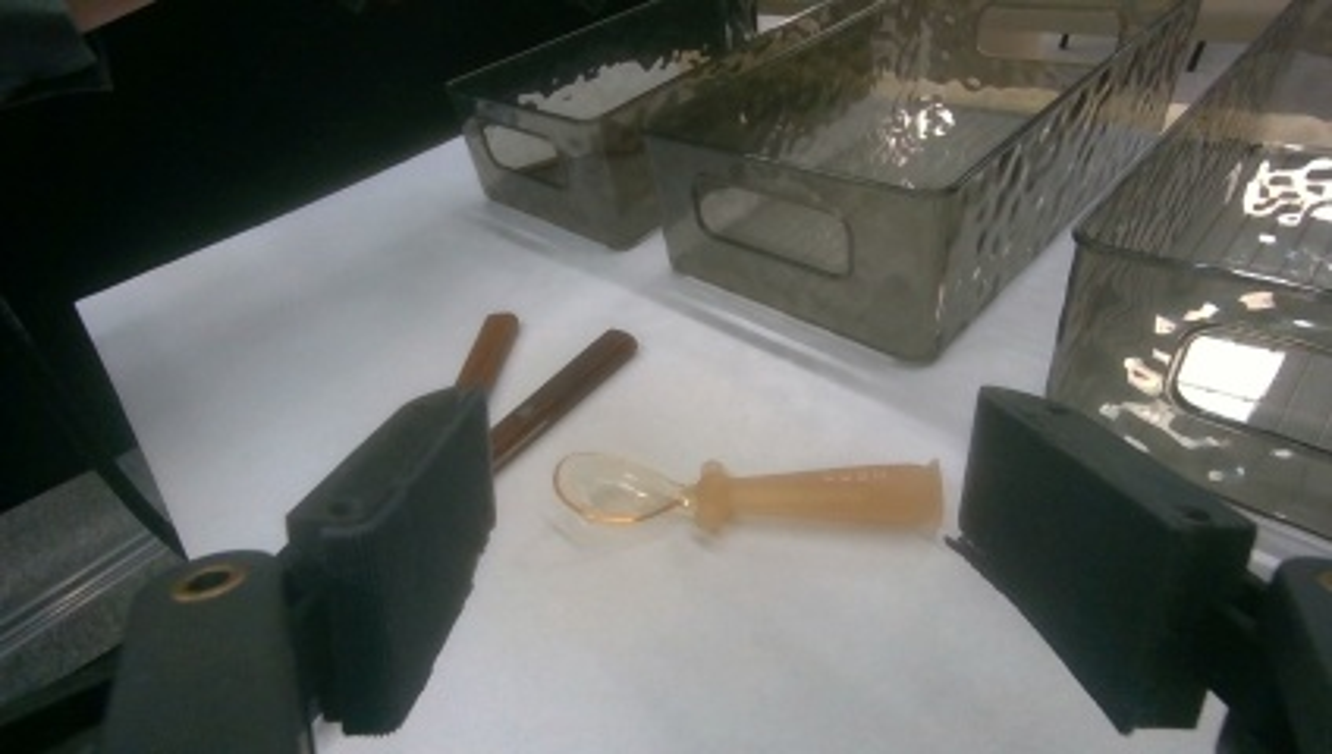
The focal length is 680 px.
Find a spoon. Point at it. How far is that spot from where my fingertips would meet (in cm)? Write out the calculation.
Where the fingertips would meet: pixel (718, 429), depth ≈ 11.2 cm
Spoon: pixel (617, 494), depth ≈ 25.4 cm
Forward = object depth − fingertip depth = 25.4 − 11.2 = 14.2 cm
Right of the fingertips ≈ -2.6 cm
Down from the fingertips ≈ 3.5 cm
Distance = √(forward² + right² + down²) = √(14.2² + (-2.6)² + 3.5²) = 14.9 cm
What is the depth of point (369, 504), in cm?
6.5
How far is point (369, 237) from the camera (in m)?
0.460
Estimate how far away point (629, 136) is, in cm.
35.2
